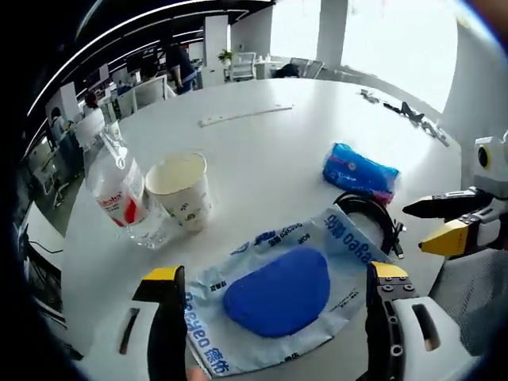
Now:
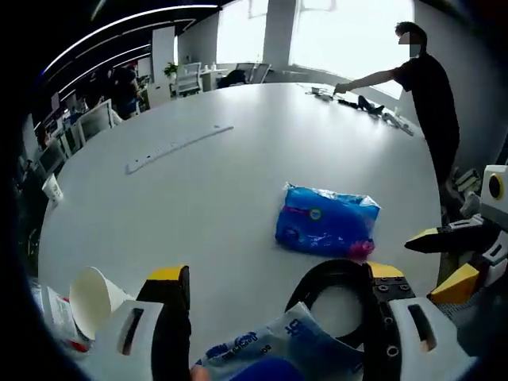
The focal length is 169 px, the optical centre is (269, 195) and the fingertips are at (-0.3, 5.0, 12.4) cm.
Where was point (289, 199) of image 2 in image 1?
[334, 151]
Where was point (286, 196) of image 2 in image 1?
[333, 148]
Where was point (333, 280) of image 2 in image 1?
[359, 207]
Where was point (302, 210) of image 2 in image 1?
[343, 162]
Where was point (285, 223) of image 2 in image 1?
[330, 167]
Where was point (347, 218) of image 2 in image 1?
[374, 173]
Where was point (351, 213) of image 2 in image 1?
[377, 170]
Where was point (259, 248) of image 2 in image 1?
[308, 182]
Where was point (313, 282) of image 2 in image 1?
[345, 204]
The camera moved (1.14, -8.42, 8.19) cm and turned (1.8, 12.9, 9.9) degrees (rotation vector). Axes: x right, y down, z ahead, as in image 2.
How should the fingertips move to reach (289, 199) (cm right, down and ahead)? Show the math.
Same point in image 1: (334, 151)
Lens distortion: too large to triangulate
Estimated depth: about 19.8 cm
Right of the camera = (x - centre x) * depth / focal length = (289 - 269) * 19.8 / 169 = 2.3 cm
Down from the camera = (y - centre y) * depth / focal length = (199 - 195) * 19.8 / 169 = 0.5 cm
Offset = (right, down, depth) - fingertips = (2.3, 0.5, 19.8) - (-0.3, 5.0, 12.4) = (2.6, -4.5, 7.4) cm
If I closed now, would that point be between the fingertips? no
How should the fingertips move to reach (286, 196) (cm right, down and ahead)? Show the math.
Same point in image 1: (333, 148)
Lens distortion: too large to triangulate
Estimated depth: about 19.6 cm
Right of the camera = (x - centre x) * depth / focal length = (286 - 269) * 19.6 / 169 = 2.0 cm
Down from the camera = (y - centre y) * depth / focal length = (196 - 195) * 19.6 / 169 = 0.1 cm
Offset = (right, down, depth) - fingertips = (2.0, 0.1, 19.6) - (-0.3, 5.0, 12.4) = (2.3, -4.9, 7.2) cm
If I closed now, would that point be between the fingertips? no
